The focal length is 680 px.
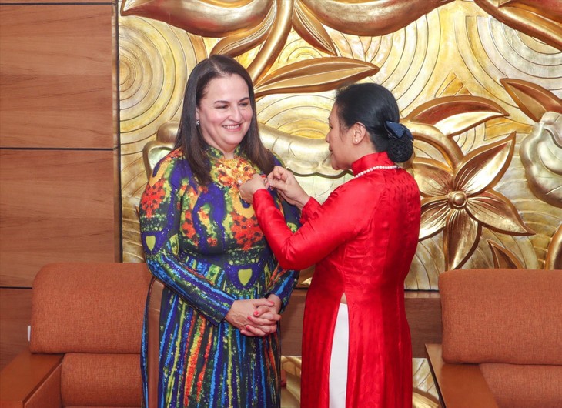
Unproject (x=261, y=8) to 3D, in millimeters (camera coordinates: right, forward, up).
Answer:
(-82, 2830, 815)

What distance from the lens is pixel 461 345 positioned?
2.42m

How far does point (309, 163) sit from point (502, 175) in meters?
0.82

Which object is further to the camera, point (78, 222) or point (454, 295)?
point (78, 222)

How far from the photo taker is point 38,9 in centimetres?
289

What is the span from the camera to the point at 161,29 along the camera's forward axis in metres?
2.86

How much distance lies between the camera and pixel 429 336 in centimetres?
290

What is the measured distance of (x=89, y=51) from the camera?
2.89m

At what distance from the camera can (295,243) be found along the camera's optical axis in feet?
5.96

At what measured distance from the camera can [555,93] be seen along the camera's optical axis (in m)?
2.83

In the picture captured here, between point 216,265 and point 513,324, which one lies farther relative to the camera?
point 513,324

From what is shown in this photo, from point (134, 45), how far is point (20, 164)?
28.9 inches

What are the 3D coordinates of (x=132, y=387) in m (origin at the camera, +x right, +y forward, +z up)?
(-0.56, 2.55, -0.69)

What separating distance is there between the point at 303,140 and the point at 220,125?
961 millimetres

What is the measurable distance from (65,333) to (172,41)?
1.27 meters

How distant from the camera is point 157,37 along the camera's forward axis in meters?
2.87

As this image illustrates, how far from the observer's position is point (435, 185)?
2.89 m

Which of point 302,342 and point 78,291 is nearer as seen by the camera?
point 302,342

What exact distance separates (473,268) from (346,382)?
1257 mm

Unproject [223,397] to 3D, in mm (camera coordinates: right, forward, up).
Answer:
(-167, 1969, -563)

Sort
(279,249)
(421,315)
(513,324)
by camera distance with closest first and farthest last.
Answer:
(279,249) < (513,324) < (421,315)

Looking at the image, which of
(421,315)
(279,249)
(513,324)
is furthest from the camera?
(421,315)

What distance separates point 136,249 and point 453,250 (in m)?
1.39
